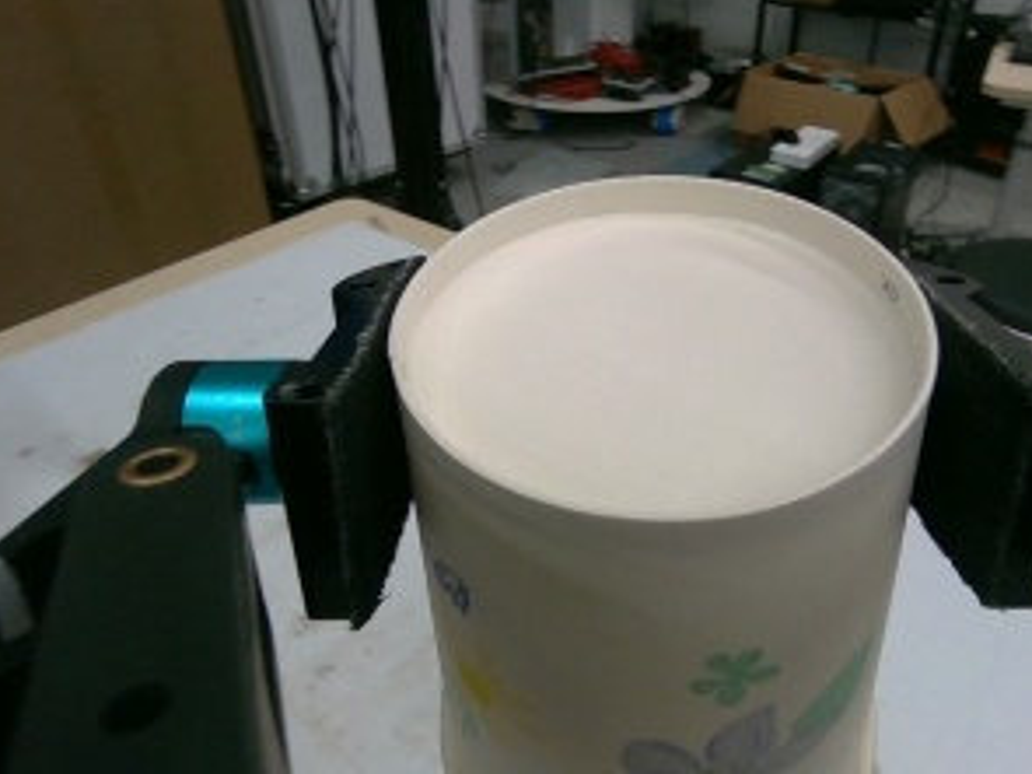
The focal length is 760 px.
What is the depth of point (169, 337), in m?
0.607
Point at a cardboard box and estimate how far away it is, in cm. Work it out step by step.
Position in the image: (893, 113)
Endpoints: (742, 88), (949, 125)
Apparent size = √((949 - 742)² + (125 - 88)²) = 210 px
Physical size ≈ 75.1 cm
Distance from the camera = focal length · physical size / apparent size = 760 · 75.1 / 210 = 271.8 cm
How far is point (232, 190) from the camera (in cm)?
204.5
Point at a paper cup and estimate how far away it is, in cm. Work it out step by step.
Position in the image: (666, 344)
Endpoints: (414, 476), (911, 476)
Apparent size = 911 - 414 = 497 px
Physical size ≈ 4.9 cm
Distance from the camera = focal length · physical size / apparent size = 760 · 4.9 / 497 = 7.5 cm
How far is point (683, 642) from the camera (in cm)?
7.3
